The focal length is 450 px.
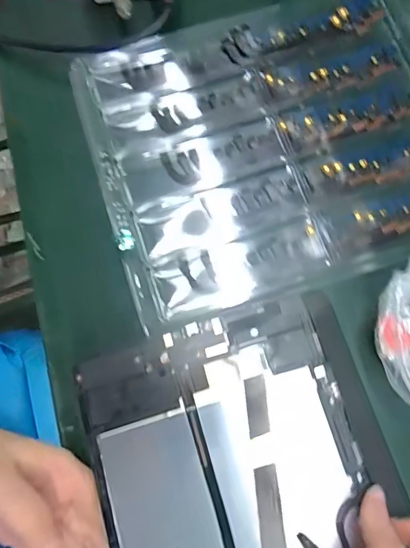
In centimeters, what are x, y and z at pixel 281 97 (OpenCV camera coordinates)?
(6.0, -13.9, 33.9)

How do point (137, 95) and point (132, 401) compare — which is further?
point (137, 95)

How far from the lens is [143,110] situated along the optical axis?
0.342 meters

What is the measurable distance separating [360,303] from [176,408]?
145mm

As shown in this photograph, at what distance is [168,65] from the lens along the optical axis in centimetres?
35.5

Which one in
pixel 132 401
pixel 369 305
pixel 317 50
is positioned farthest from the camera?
pixel 317 50

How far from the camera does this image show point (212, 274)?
307mm

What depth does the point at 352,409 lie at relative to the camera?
0.301 m

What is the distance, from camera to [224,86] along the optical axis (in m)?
0.338

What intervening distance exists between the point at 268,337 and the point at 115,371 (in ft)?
0.311

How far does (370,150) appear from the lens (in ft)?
1.082

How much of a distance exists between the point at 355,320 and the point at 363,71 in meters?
0.199

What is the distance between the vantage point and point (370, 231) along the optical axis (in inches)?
12.50

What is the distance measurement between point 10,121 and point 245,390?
280 mm

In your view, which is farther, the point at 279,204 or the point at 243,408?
the point at 279,204

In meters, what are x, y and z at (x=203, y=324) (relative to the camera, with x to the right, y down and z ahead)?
(0.000, 0.031, 0.280)

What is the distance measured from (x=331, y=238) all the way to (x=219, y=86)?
14.6 centimetres

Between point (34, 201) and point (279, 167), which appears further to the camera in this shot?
point (34, 201)

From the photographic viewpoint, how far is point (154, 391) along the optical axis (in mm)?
274

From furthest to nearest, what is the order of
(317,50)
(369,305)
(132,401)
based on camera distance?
1. (317,50)
2. (369,305)
3. (132,401)

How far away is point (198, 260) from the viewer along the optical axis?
1.013ft

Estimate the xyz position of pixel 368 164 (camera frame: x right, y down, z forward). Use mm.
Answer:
(124, -83, 328)
